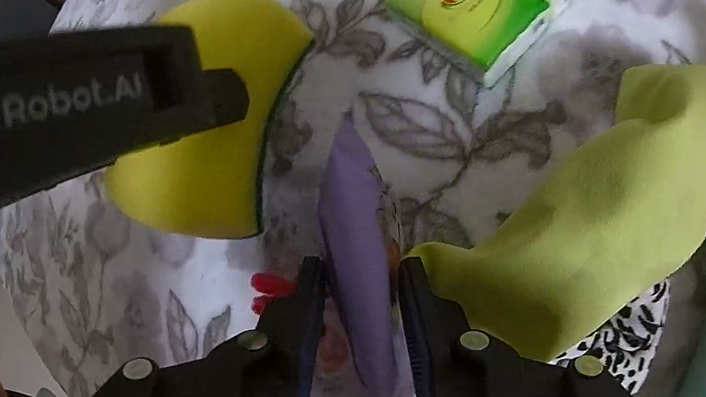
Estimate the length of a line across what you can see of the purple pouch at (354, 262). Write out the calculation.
Real span: about 1.6 cm
Endpoints: (329, 264), (387, 260)
Span in the image = sqrt((387 - 329)^2 + (264 - 260)^2) = 58 px
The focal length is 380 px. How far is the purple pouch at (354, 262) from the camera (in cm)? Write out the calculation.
Distance from the camera = focal length * real span / span in the image = 380 * 1.6 / 58 = 10.5 cm
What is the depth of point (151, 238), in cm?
21.7
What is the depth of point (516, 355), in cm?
6.9
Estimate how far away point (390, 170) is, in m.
0.17
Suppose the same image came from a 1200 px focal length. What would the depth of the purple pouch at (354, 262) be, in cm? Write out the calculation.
Distance from the camera = focal length * real span / span in the image = 1200 * 1.6 / 58 = 33.1 cm
